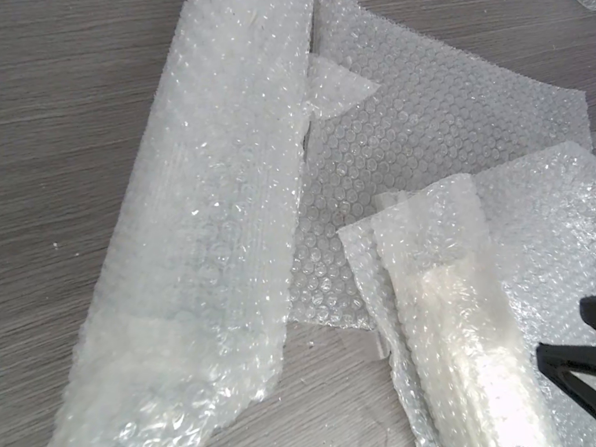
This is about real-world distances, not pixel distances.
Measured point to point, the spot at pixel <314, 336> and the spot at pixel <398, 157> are 0.15 meters apart.
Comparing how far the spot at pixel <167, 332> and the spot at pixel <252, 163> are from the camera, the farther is the spot at pixel <252, 163>.
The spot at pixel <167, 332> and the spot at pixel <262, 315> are 0.05 meters apart.
